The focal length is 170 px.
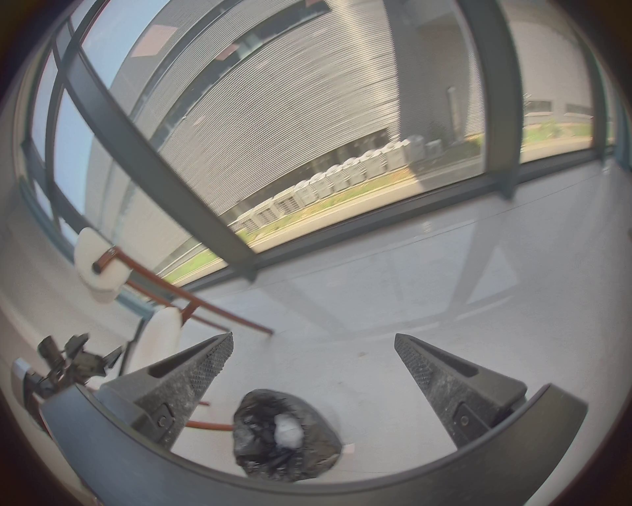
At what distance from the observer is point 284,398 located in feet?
1.100
